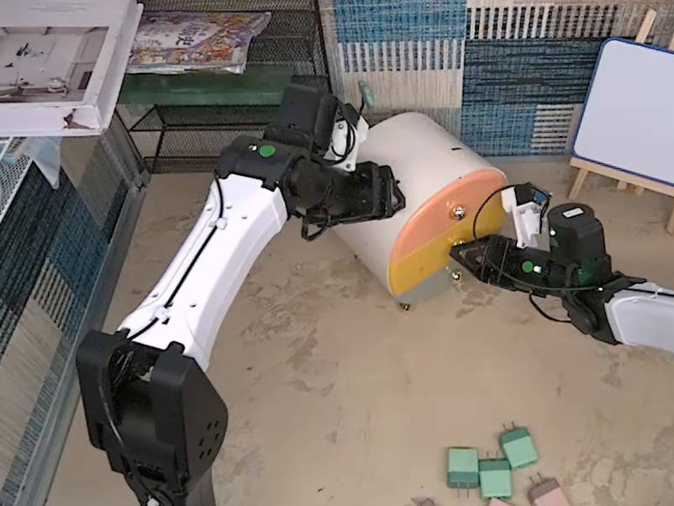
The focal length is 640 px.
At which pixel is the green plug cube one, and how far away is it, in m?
(520, 450), 0.865 m
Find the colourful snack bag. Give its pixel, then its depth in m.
(166, 39), 0.860 m
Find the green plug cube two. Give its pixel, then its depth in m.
(463, 471), 0.843 m
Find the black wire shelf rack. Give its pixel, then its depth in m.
(170, 121), 1.170 m
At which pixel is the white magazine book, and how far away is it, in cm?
(44, 57), 76.2 cm
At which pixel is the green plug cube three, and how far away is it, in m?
(495, 473), 0.846 m
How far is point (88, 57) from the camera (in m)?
0.765
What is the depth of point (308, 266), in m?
1.083
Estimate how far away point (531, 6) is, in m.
1.030
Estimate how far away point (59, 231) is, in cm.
101.3
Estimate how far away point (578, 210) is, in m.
0.782
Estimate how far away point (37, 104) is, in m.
0.708
